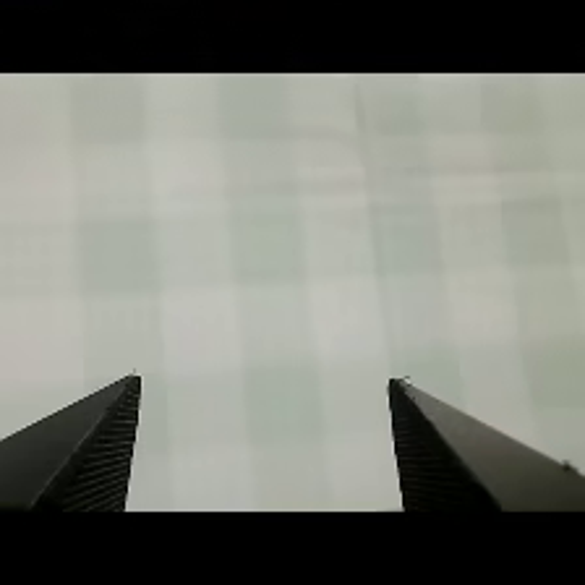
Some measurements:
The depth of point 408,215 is 34 centimetres.
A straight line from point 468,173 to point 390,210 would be 5 centimetres long.
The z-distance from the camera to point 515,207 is 35 centimetres.
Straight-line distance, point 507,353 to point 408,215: 9 centimetres.
